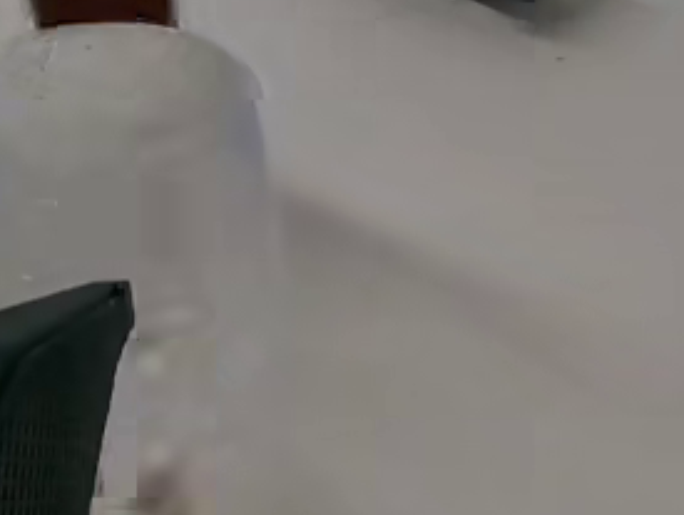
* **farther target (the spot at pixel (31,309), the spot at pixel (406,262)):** The spot at pixel (406,262)
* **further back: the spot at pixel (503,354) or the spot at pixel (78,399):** The spot at pixel (503,354)
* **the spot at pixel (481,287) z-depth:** 41.3 cm
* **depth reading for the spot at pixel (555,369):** 37.4 cm
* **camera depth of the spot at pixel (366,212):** 45.7 cm
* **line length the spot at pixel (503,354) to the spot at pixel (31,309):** 30.5 cm
